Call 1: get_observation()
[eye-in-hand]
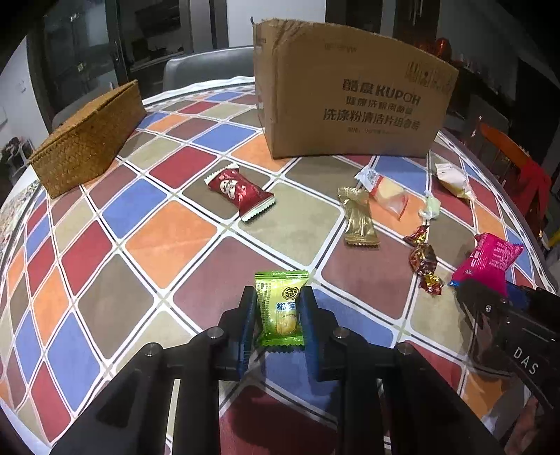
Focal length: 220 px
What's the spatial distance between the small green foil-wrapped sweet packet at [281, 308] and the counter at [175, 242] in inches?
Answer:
4.1in
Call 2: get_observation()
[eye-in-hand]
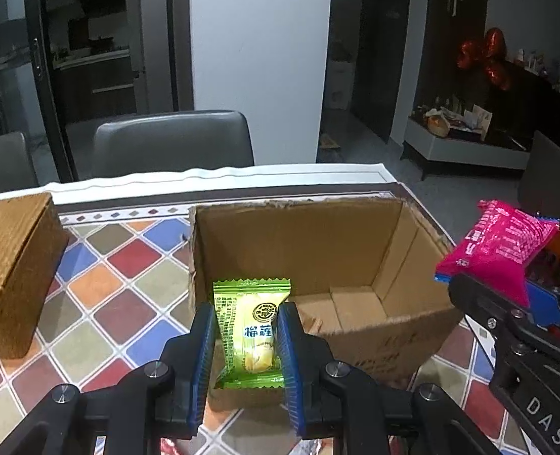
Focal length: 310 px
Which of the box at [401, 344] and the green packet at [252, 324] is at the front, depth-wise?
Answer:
the green packet
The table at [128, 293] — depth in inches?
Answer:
14.8in
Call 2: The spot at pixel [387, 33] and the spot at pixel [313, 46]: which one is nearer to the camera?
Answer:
the spot at pixel [313, 46]
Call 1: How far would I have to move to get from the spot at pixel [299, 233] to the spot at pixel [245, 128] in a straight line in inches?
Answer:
7.8in
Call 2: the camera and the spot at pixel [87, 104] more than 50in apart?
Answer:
yes
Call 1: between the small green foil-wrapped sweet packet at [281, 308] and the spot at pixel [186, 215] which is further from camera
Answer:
the spot at pixel [186, 215]
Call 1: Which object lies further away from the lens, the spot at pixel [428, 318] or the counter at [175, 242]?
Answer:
the counter at [175, 242]
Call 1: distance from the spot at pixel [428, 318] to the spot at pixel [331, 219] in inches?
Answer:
4.5in
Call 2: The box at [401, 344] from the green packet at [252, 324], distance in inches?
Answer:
6.6in
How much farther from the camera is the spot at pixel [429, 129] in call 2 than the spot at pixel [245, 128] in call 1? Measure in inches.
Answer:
70.0in
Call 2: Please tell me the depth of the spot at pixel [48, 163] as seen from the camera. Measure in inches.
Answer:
55.7in
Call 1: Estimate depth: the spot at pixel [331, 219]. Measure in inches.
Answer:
6.9in
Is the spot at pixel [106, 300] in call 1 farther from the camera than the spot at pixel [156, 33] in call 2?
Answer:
no
